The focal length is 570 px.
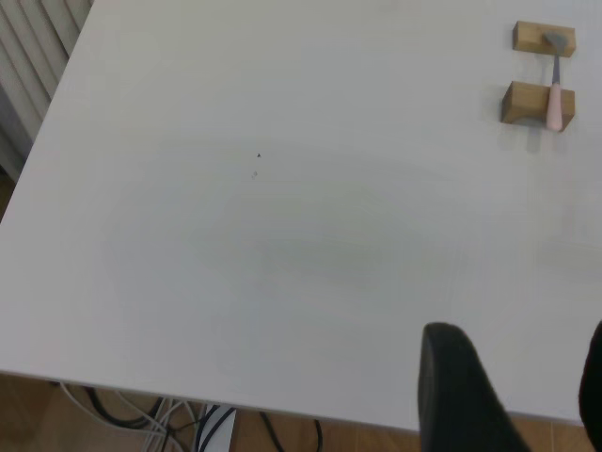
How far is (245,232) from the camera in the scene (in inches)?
20.44

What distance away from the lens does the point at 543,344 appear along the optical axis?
0.479 meters

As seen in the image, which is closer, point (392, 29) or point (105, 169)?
point (105, 169)

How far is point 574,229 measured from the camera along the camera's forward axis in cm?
52.4

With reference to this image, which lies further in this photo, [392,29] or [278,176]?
[392,29]

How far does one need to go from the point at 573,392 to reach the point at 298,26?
1.458 feet

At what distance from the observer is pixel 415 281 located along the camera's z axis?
1.644 ft

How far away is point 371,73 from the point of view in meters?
0.599

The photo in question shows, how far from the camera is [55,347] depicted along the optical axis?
1.551 ft

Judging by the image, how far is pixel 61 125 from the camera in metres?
0.567

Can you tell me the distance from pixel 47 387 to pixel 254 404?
1.065 meters

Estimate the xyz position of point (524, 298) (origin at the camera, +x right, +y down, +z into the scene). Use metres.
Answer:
(0.185, 0.056, 0.496)

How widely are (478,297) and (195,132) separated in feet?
1.006

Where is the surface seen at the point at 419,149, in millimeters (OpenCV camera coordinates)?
(109, -81, 560)

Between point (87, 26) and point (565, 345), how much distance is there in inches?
22.23

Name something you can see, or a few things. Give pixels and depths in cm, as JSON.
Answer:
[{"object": "pink spoon", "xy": [555, 90], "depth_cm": 55.2}]

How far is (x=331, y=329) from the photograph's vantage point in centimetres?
48.2

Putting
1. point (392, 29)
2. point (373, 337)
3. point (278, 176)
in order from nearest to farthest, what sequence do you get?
point (373, 337), point (278, 176), point (392, 29)
